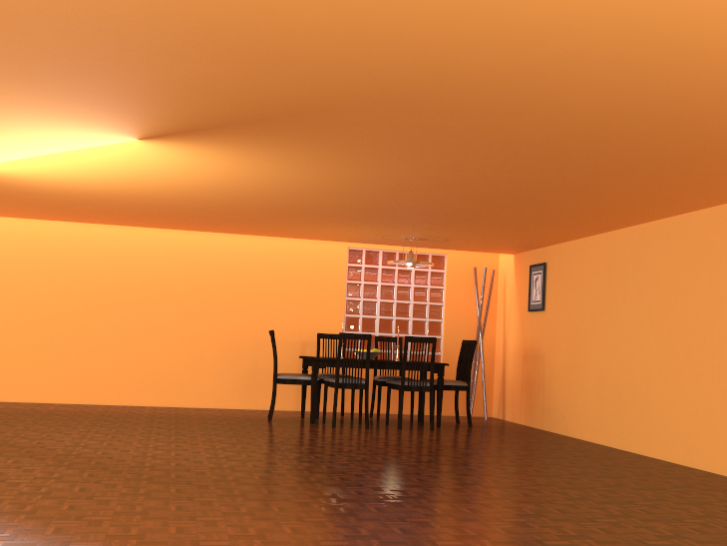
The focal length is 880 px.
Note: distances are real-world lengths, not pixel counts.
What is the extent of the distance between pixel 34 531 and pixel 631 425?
15.5ft

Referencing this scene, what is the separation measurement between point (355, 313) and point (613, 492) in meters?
4.91

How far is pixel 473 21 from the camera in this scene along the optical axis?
2758mm

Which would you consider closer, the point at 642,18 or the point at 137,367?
the point at 642,18

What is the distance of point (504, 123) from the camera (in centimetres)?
395

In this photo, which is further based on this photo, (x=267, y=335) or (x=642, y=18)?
(x=267, y=335)

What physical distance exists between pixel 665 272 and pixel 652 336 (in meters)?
0.48

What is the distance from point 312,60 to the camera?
3.21m

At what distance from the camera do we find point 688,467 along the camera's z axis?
578cm

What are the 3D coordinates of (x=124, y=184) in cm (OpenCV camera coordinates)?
(-162, -60, 604)

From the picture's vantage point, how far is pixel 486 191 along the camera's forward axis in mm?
5626

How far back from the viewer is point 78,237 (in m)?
8.67

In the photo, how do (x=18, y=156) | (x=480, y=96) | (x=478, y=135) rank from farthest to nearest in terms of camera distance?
(x=18, y=156)
(x=478, y=135)
(x=480, y=96)

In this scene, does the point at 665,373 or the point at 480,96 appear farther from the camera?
the point at 665,373

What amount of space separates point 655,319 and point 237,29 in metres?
4.41

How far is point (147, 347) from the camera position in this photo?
28.7 ft

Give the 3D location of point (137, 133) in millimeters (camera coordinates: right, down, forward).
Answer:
(-1143, -703, 4503)

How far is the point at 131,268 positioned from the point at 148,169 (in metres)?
3.49

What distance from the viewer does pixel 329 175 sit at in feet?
17.6

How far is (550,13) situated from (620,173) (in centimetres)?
239

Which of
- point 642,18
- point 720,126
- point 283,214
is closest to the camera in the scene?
point 642,18

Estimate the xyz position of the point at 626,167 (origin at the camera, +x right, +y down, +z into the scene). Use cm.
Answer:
(140, -56, 472)

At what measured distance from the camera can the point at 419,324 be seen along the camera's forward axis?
368 inches
